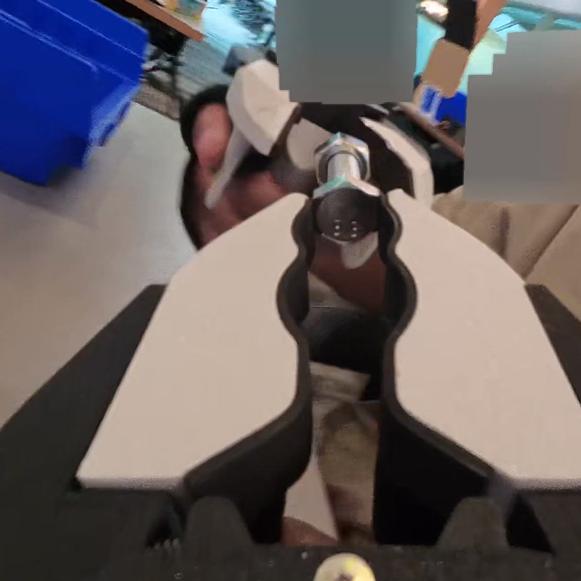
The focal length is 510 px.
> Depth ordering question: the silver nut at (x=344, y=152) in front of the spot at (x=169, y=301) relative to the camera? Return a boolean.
False
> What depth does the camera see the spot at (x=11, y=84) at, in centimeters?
Close to 33.4 cm.
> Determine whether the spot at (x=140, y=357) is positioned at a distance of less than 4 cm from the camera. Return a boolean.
False
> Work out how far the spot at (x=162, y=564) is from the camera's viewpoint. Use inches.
About 2.2 in from the camera.
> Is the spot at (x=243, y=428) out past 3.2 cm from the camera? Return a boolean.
True
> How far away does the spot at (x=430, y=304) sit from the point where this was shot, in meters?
Maybe 0.088 m.
